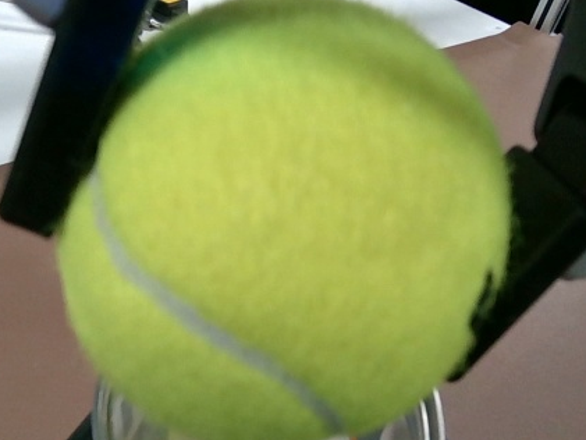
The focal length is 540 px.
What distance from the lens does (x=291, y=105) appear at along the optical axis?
0.261 feet

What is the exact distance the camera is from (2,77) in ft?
1.960

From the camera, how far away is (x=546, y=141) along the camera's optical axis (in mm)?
107

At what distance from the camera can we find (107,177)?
0.085m

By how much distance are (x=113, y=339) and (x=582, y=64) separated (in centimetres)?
9.3

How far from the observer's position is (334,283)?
0.076m

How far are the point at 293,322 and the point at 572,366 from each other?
1.339 feet

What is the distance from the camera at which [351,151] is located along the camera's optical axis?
0.079 m

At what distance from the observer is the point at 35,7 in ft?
0.266

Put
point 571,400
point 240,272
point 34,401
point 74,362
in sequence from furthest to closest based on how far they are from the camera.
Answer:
1. point 571,400
2. point 74,362
3. point 34,401
4. point 240,272

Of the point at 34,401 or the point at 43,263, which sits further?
the point at 43,263

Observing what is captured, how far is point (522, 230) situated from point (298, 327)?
0.055 m

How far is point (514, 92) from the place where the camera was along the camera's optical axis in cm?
80.4

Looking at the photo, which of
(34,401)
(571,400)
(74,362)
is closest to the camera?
(34,401)

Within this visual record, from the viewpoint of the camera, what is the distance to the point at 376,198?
3.14 inches

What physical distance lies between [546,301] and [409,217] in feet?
1.434

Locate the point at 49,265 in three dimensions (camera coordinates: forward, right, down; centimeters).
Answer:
(39.6, -17.9, 3.3)

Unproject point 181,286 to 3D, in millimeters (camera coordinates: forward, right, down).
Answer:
(77, -16, 9)

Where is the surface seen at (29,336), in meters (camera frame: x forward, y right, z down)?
(0.347, -0.171, 0.075)

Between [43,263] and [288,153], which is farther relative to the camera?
[43,263]

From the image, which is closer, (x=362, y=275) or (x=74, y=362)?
(x=362, y=275)

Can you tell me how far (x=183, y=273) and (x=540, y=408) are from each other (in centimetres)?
37.4

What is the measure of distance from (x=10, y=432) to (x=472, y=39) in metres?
0.934
